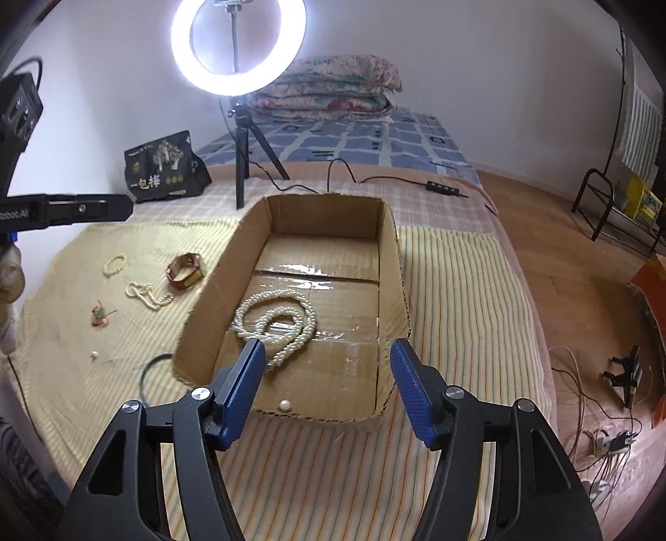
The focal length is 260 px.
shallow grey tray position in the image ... shallow grey tray not found
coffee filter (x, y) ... not in frame
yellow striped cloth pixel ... (450, 283)
